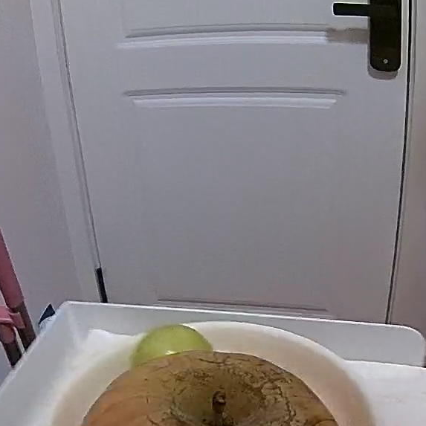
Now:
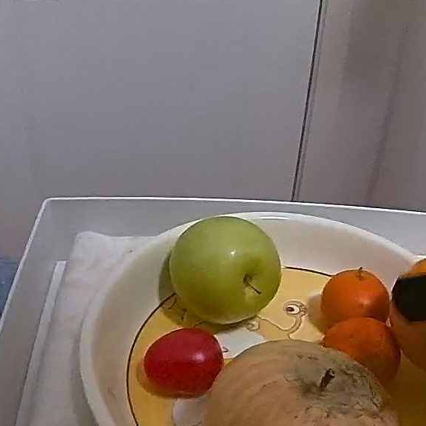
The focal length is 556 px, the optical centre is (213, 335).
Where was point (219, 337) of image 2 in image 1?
hidden
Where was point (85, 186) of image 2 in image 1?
[194, 282]
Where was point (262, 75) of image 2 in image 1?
[355, 183]
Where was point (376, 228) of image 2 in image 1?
[329, 337]
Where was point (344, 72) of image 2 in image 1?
out of view
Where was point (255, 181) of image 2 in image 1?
[352, 285]
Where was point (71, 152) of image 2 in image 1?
[180, 250]
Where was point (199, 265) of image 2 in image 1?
[145, 361]
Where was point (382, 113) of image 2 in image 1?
out of view
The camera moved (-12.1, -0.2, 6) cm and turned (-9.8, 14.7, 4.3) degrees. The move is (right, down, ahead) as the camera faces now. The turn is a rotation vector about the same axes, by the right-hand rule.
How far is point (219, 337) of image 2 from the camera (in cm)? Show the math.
Match in image 1: hidden, so can't triangulate
Depth ≈ 28.1 cm
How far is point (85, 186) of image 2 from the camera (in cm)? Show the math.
Match in image 1: (194, 282)
Lens distortion: too large to triangulate
Depth ≈ 126.0 cm
